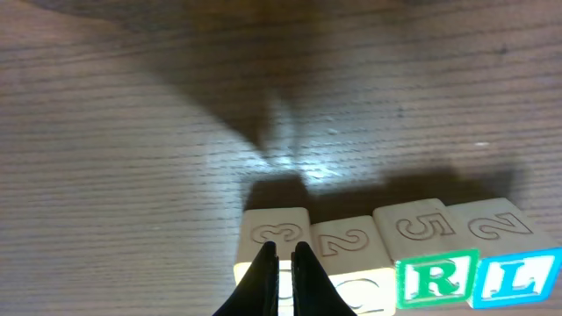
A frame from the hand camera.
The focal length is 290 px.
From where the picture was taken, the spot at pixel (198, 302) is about 159mm away.
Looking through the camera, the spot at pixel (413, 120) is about 109mm away.
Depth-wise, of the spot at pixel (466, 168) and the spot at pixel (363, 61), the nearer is the spot at pixel (363, 61).
